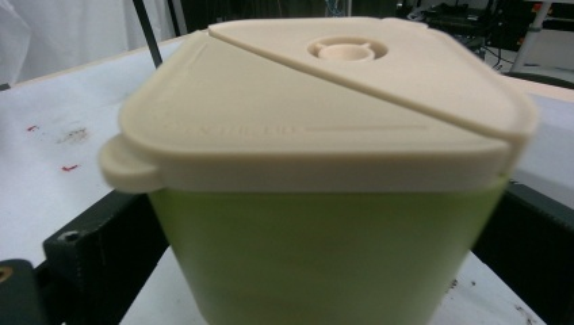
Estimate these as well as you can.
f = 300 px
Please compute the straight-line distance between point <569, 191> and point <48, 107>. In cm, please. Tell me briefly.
In the real scene, point <569, 191> and point <48, 107> are separated by 46.8 cm, point to point.

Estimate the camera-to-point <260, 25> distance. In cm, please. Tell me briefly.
Looking through the camera, point <260, 25> is about 7.4 cm away.

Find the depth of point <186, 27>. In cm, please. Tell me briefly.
The depth of point <186, 27> is 177.5 cm.

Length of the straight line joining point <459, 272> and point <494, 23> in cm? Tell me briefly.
Point <494, 23> lies at a distance from point <459, 272> of about 267.2 cm.

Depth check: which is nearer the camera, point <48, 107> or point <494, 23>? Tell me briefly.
Looking at point <48, 107> and point <494, 23>, the camera sits closer to point <48, 107>.

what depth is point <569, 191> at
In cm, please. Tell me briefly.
Looking through the camera, point <569, 191> is about 19.5 cm away.

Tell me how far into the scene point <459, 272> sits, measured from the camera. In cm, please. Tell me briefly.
The distance between the lens and point <459, 272> is 15.4 cm.

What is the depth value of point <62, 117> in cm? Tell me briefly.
The estimated depth of point <62, 117> from the camera is 29.8 cm.

